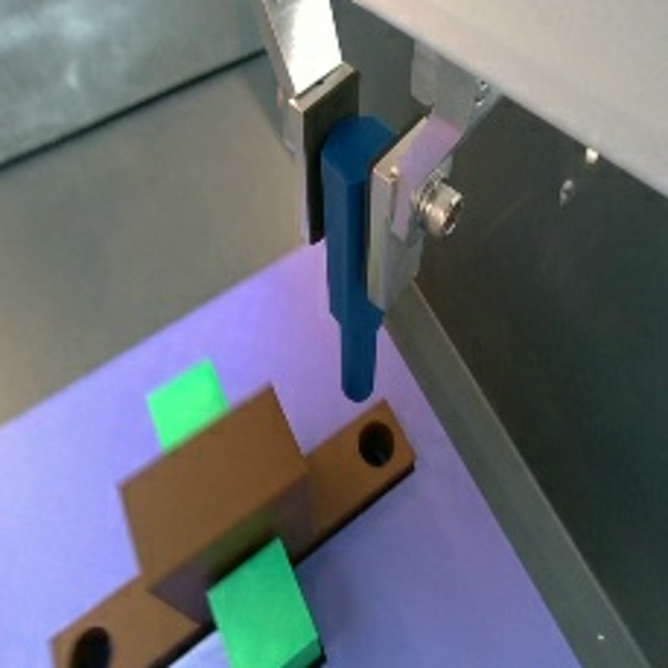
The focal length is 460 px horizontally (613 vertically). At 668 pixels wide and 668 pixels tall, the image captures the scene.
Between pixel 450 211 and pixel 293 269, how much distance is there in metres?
0.189

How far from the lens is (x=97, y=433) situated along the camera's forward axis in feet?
0.810

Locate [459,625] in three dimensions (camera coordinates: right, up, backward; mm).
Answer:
(59, -102, -210)

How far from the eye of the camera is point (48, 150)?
412 millimetres

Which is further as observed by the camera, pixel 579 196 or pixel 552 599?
pixel 552 599

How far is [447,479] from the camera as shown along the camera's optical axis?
0.238 meters

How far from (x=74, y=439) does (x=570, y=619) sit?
0.290 m

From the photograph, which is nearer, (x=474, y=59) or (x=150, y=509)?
(x=474, y=59)

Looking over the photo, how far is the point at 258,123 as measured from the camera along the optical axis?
427 millimetres

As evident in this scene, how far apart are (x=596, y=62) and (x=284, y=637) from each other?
0.156 meters

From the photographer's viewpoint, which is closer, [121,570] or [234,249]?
[121,570]

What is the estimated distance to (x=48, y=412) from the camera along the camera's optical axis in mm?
251

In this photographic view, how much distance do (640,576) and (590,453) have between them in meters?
0.054

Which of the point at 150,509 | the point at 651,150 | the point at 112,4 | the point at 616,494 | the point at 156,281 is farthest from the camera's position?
the point at 112,4

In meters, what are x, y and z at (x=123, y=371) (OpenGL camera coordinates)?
(-0.122, -0.016, -0.262)

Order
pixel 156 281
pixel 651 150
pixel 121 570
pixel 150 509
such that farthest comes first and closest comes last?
pixel 156 281
pixel 121 570
pixel 150 509
pixel 651 150

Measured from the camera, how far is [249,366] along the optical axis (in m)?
0.264

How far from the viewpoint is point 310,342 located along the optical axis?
27.1 centimetres

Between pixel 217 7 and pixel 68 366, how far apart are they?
0.966 feet

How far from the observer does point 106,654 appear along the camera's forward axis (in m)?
0.211

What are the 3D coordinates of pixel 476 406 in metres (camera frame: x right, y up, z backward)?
(0.099, -0.038, -0.313)

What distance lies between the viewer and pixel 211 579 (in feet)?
0.552

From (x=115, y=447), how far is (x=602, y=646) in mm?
284
